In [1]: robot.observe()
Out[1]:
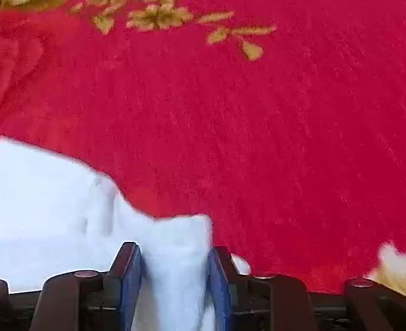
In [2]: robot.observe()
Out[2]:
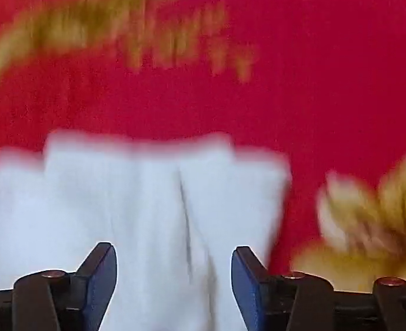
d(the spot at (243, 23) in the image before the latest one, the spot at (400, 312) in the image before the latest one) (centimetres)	27
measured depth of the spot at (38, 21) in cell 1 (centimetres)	39
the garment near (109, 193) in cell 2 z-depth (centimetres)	34
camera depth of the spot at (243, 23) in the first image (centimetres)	31
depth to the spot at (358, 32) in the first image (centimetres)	28
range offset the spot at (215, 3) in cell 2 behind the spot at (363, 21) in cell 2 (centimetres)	11
